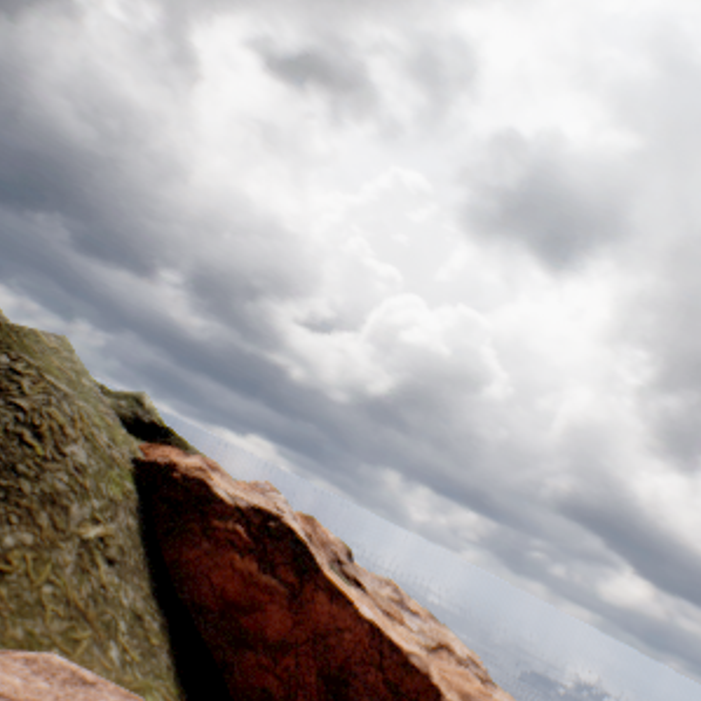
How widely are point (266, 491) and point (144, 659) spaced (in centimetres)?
2245

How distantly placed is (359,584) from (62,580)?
3259cm

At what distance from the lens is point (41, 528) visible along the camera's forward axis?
35.5m

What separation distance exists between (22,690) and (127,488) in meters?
18.0

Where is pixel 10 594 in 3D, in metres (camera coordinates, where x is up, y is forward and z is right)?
(-9.54, 32.23, -13.44)

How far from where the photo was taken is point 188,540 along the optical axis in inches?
1737

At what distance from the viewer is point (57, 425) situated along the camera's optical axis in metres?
40.4

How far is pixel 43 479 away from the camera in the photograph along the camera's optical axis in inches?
1478

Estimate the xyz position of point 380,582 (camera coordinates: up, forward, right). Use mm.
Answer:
(-19504, 66485, 2873)

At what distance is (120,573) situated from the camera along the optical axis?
1518 inches

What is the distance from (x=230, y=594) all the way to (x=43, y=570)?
39.1 feet

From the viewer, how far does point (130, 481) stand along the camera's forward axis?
4421cm

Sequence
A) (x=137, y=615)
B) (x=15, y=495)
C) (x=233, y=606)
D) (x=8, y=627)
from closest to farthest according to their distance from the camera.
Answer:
(x=8, y=627), (x=15, y=495), (x=137, y=615), (x=233, y=606)

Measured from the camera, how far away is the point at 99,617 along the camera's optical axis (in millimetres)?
35307

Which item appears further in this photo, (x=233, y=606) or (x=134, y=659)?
(x=233, y=606)

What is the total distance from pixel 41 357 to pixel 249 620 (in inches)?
752

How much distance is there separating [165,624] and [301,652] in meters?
7.46

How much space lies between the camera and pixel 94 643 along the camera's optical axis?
33.9 metres

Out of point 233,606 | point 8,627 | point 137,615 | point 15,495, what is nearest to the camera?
point 8,627

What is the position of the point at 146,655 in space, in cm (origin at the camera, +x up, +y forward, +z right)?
(-1368, 3663, -914)

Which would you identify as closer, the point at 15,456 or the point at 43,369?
the point at 15,456

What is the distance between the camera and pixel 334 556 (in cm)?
6218
